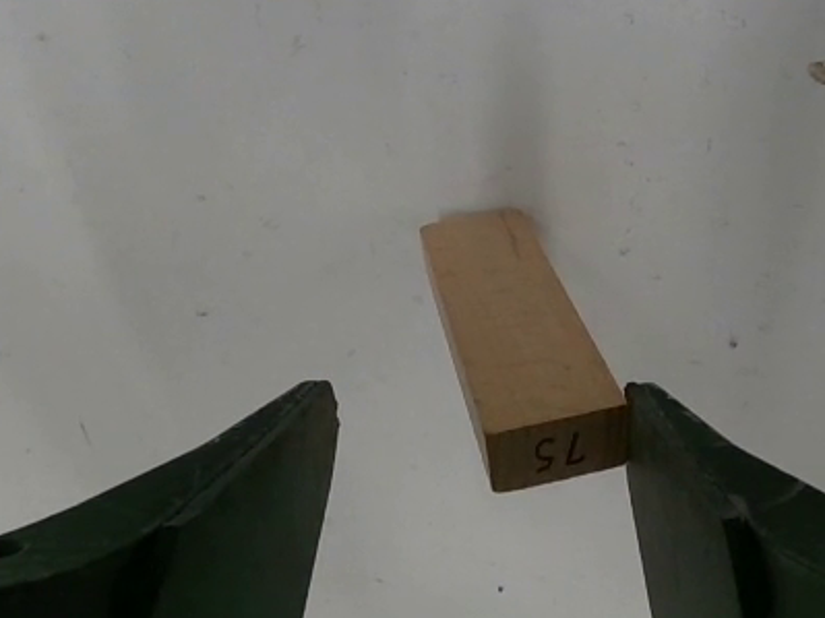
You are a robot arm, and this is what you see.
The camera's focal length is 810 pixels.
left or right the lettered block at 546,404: right
